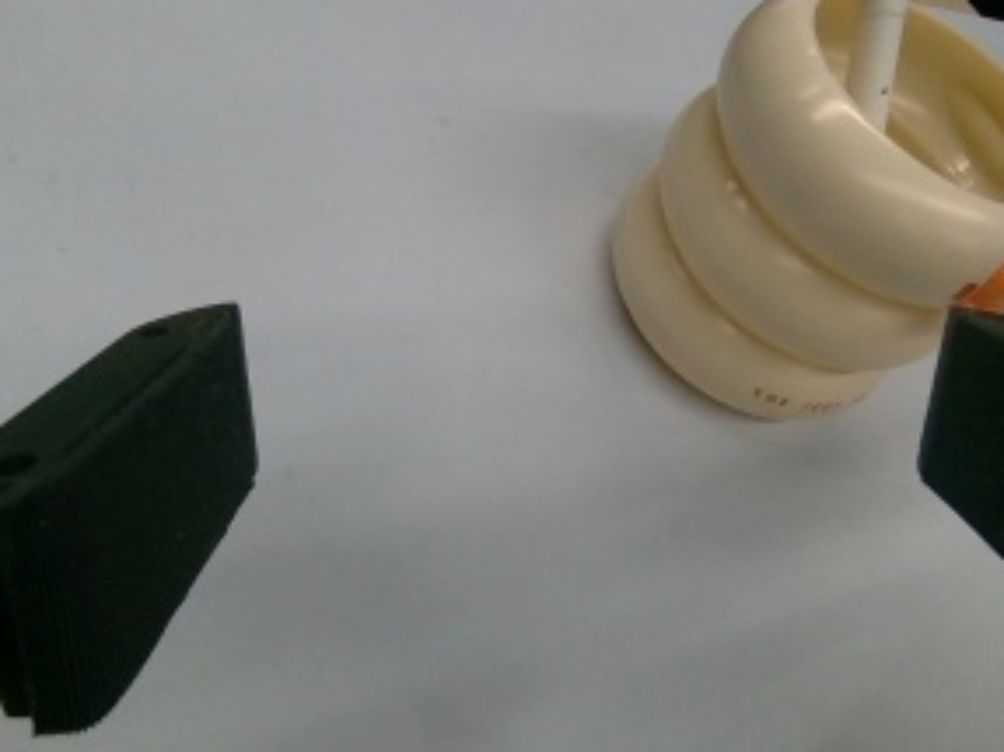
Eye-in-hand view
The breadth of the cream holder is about 9 cm.
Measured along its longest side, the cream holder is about 13 cm.
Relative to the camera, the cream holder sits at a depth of 18 cm.
